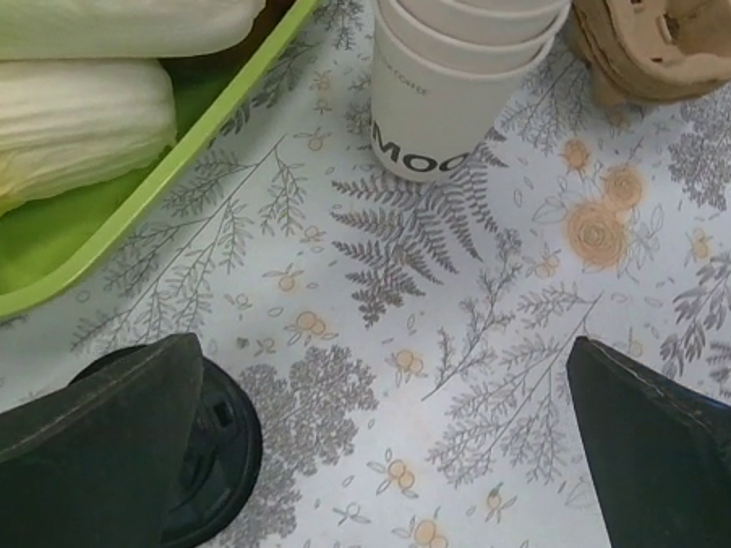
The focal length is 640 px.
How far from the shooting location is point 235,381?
1.133 ft

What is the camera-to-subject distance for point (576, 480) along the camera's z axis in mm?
365

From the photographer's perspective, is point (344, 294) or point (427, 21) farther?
point (344, 294)

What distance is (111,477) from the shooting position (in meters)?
0.106

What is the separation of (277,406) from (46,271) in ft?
0.464

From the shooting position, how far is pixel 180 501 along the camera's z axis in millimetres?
291

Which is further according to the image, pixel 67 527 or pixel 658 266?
pixel 658 266

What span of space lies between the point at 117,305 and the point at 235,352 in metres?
0.068

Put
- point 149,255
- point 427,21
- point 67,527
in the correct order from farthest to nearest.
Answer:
point 149,255
point 427,21
point 67,527

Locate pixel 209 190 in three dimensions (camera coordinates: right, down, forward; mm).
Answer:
(-89, -48, 369)

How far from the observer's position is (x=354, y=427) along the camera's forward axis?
0.351 meters

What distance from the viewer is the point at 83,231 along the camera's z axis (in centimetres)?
34.9

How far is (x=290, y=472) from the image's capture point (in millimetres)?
339

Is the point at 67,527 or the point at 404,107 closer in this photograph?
the point at 67,527

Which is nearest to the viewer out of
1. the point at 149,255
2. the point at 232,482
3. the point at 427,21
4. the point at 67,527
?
the point at 67,527

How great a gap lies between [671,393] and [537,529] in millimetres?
283

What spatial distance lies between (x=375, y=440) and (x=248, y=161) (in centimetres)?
17.7

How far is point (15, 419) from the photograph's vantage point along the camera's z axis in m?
0.095

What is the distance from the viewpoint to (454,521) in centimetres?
34.8

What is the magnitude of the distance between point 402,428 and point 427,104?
0.579 ft

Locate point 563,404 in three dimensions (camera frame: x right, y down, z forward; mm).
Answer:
(118, 78, 376)

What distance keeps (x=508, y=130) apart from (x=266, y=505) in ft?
0.894

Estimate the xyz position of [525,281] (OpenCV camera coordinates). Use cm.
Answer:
(10.0, 0.5, 39.1)
